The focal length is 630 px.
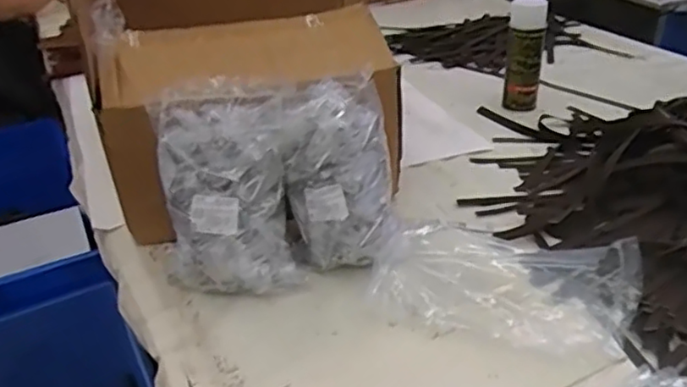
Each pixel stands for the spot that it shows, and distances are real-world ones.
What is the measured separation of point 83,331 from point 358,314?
980 mm

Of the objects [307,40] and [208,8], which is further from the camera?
[208,8]

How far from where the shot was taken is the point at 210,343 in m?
0.669

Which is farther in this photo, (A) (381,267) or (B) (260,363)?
(A) (381,267)

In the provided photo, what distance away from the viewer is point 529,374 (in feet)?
2.049

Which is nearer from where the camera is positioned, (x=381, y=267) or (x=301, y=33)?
(x=381, y=267)

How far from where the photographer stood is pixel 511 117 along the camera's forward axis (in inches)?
45.34

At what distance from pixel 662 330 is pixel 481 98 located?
0.733 metres

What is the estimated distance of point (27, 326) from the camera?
134.6cm

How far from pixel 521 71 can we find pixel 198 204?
694mm

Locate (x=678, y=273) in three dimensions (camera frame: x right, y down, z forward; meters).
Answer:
(0.379, 0.090, 0.697)

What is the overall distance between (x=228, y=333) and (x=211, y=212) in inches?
5.17

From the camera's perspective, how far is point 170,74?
0.824 meters

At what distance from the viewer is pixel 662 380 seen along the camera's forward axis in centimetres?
58.2

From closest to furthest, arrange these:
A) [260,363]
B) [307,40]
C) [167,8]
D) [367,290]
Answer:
1. [260,363]
2. [367,290]
3. [307,40]
4. [167,8]

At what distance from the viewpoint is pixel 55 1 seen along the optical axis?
6.317ft

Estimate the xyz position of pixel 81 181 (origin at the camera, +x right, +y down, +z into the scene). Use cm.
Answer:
(-41.7, -1.8, 103.4)

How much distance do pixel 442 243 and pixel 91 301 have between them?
0.931 m

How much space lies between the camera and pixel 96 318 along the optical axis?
4.693 feet

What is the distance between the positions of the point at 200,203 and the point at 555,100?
78.1cm

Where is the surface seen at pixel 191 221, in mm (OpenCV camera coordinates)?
(-166, 31, 704)

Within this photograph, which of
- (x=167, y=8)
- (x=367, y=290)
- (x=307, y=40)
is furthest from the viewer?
(x=167, y=8)

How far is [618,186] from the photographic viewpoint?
34.72 inches
